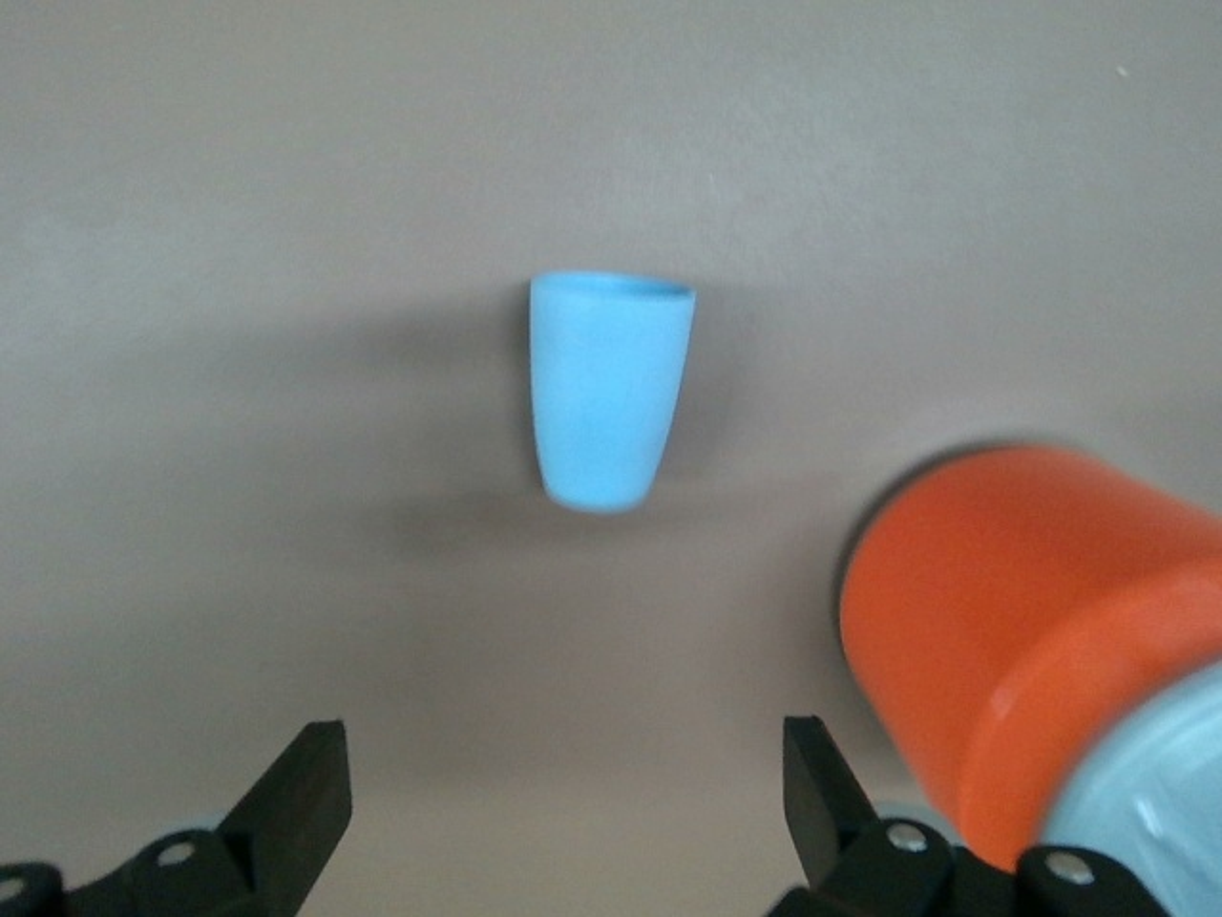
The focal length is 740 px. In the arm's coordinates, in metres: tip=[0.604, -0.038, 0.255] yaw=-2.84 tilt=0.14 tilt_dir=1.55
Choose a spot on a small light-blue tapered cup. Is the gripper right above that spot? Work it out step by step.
Small light-blue tapered cup: at (608, 333)
Spot straight below the gripper: (608, 480)
Offset right in the image ~ 0.002 m
Offset up in the image ~ 0.073 m
Image right, in the arm's axes = (cos(yaw), sin(yaw)) = (cos(-2.84), sin(-2.84)) = (-0.955, -0.297)
Image up, in the arm's axes = (-sin(yaw), cos(yaw)) = (0.297, -0.955)
Move = offset right * image right + offset up * image up = 0.002 * (-0.955, -0.297) + 0.073 * (0.297, -0.955) = (0.020, -0.070) m
New position = tip + move = (0.604, -0.038) + (0.020, -0.070) = (0.624, -0.108) m
Length of the move = sqrt(0.020**2 + (-0.070)**2) = 0.073 m
Lined up (within 0.02 m)? 0.073 >= 0.02, so no
